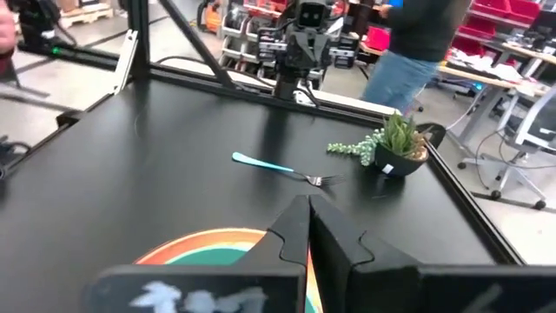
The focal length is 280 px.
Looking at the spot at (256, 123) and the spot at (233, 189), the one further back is the spot at (256, 123).
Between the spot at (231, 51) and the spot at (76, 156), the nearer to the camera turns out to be the spot at (76, 156).
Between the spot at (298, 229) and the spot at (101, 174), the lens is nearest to the spot at (298, 229).
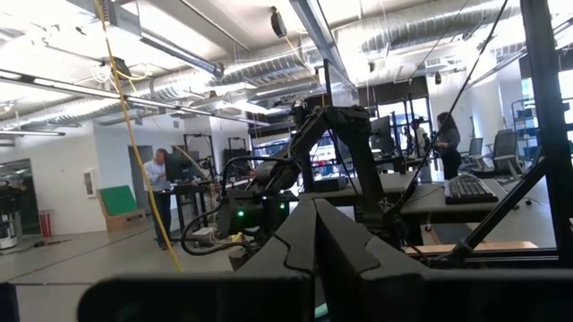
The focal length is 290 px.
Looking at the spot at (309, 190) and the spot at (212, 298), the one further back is the spot at (309, 190).
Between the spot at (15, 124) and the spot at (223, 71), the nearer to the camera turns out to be the spot at (223, 71).
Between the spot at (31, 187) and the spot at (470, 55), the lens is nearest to the spot at (470, 55).
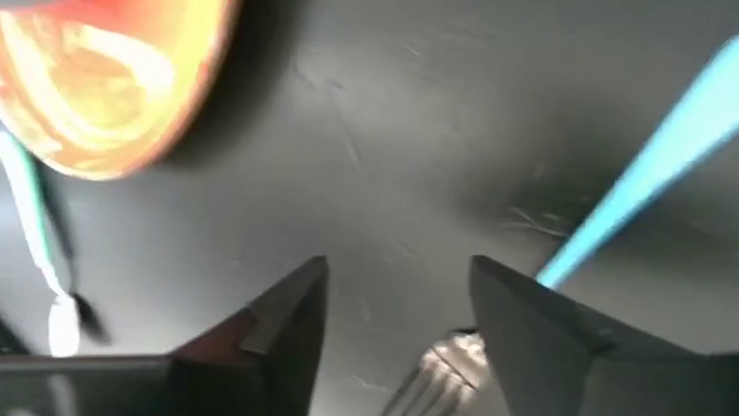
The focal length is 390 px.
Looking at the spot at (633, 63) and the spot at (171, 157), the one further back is the spot at (171, 157).
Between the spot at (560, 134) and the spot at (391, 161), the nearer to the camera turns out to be the spot at (560, 134).
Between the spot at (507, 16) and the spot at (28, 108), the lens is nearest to the spot at (507, 16).
